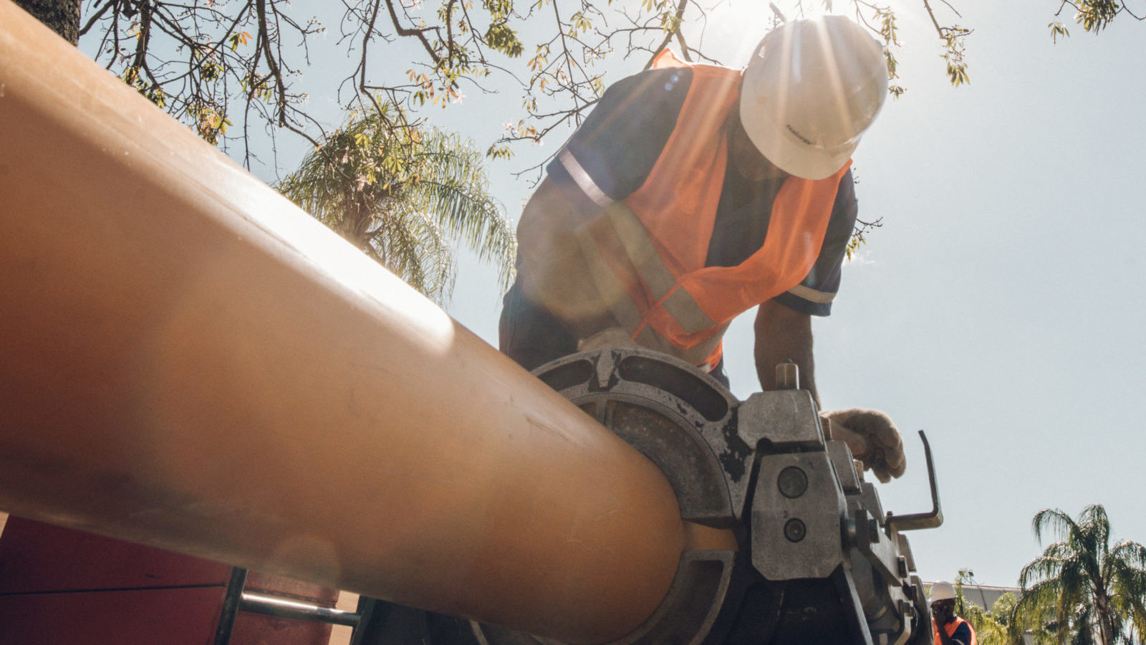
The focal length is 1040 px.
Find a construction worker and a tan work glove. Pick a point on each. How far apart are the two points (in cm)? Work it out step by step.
Construction worker: pixel (706, 213), depth ≈ 165.7 cm
Tan work glove: pixel (870, 440), depth ≈ 163.5 cm
Offset across the image ≈ 43.9 cm
Depth offset = 165.7 - 163.5 = 2.2 cm
Straight-line distance = sqrt(offset across the image^2 + depth offset^2) = sqrt(43.9^2 + 2.2^2) = 44.0 cm
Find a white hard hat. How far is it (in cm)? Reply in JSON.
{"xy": [813, 93], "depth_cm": 160.7}
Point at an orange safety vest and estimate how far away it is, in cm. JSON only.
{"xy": [681, 234], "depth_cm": 164.9}
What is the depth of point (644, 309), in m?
1.677
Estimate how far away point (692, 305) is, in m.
1.604
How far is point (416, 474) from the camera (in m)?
0.783
